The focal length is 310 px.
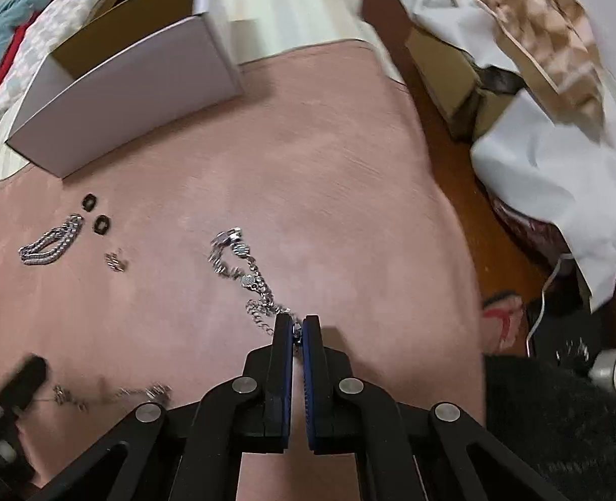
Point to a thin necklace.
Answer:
(157,392)

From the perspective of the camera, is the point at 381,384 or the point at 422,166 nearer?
the point at 381,384

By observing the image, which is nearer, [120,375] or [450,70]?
[120,375]

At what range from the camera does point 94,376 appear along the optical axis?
149 mm

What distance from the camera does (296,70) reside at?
190mm

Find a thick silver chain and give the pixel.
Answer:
[50,245]

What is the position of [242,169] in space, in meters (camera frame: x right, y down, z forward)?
(-0.038, -0.047, 0.172)

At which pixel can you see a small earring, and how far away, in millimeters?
[116,261], 168 millimeters

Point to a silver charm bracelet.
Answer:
[244, 262]

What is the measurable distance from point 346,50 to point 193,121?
12.1cm

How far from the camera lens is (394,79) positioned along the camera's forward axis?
0.230 metres

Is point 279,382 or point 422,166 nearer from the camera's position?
point 279,382

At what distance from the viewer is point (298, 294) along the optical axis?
14.6 cm

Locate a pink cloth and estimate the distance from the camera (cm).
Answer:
[349, 184], 15.9 cm

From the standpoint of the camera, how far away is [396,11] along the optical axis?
836 millimetres

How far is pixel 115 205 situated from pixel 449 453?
0.726ft

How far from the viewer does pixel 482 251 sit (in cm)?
56.0

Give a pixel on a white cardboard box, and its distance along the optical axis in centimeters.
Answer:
[133,68], 14.1 centimeters

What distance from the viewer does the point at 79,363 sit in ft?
0.501

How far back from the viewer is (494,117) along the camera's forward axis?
48.0 centimetres

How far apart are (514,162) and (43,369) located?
0.664 meters

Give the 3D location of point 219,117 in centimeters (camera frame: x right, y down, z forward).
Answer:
(-5.8, -8.8, 18.8)

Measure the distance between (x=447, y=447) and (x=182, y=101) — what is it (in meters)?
0.225
